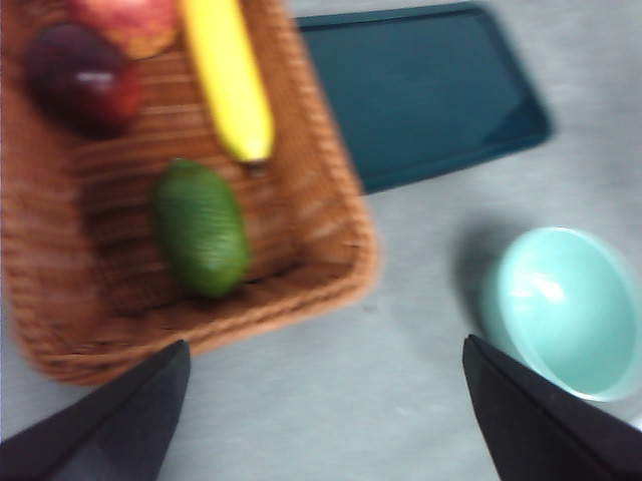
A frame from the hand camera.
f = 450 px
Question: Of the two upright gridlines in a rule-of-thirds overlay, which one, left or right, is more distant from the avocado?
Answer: right

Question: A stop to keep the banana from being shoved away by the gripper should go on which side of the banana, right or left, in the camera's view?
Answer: left

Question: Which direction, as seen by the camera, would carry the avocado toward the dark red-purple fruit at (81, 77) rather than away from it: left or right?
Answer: left

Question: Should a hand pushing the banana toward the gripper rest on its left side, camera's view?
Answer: yes

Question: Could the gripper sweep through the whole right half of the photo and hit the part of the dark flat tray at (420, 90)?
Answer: yes

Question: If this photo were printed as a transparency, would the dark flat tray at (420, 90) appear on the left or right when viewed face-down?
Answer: left

